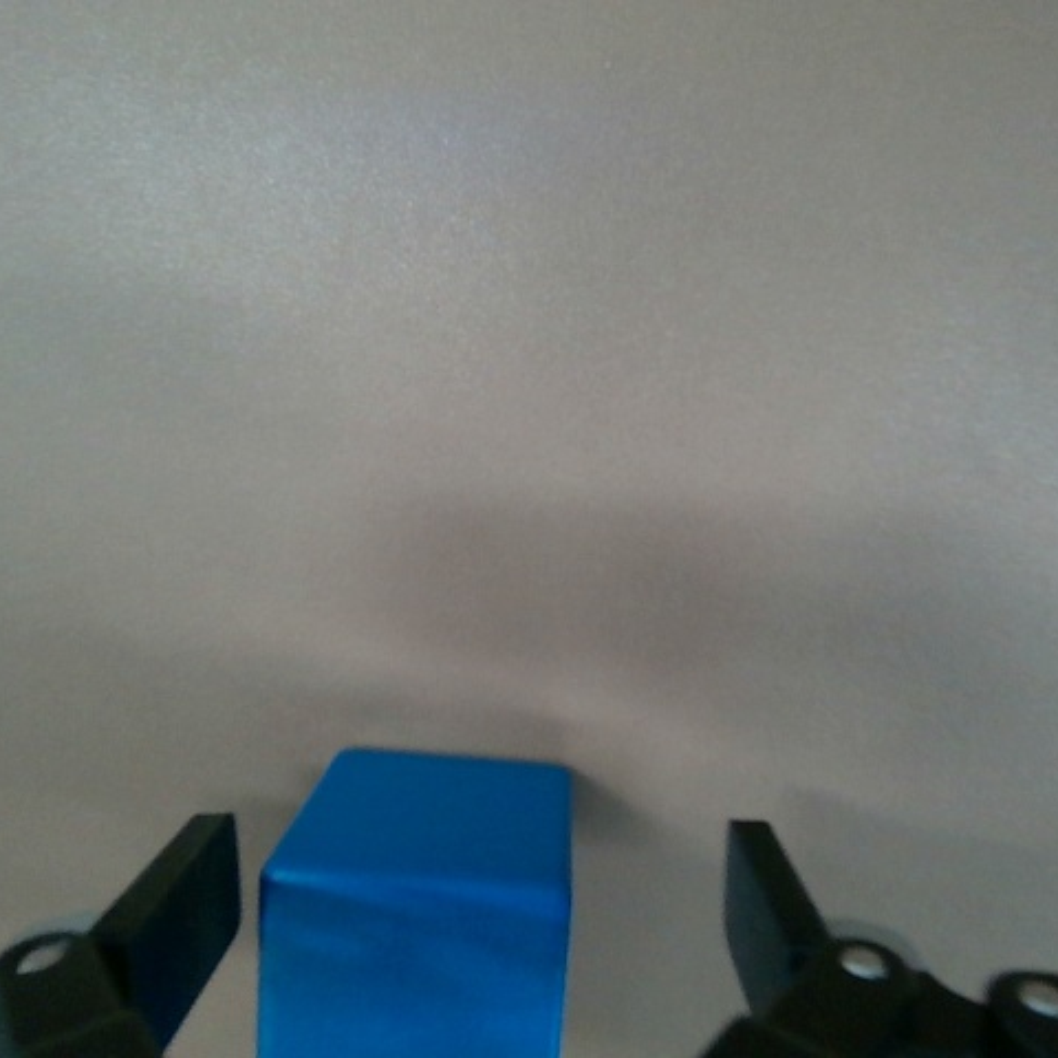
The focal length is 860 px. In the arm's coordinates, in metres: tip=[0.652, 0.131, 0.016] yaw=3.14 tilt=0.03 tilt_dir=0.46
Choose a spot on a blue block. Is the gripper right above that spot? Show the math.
Blue block: at (417, 882)
Where the gripper would land: (491, 842)
Gap right in the image ~ -0.009 m
Gap up in the image ~ 0.009 m (measured parallel to the ground, though from here the point appears below the landing spot)
Image right, in the arm's axes = (cos(yaw), sin(yaw)) = (cos(3.14), sin(3.14)) = (-1.000, 0.002)
Image up, in the arm's axes = (-sin(yaw), cos(yaw)) = (-0.002, -1.000)
Move = gap right * image right + gap up * image up = -0.009 * (-1.000, 0.002) + 0.009 * (-0.002, -1.000) = (0.009, -0.009) m
New position = tip + move = (0.652, 0.131) + (0.009, -0.009) = (0.661, 0.122) m
Distance to move = sqrt(0.009**2 + (-0.009)**2) = 0.013 m
Lined up (within 0.02 m)? 0.013 < 0.02, so yes
